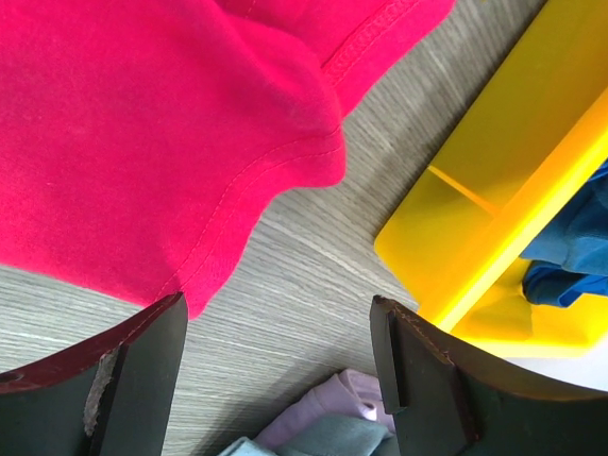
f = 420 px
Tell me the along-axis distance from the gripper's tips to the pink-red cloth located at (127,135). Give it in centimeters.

2.2 centimetres

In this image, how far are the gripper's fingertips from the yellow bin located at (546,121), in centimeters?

11.8 centimetres

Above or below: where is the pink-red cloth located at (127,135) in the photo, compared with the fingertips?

above

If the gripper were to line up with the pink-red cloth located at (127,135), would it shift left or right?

left

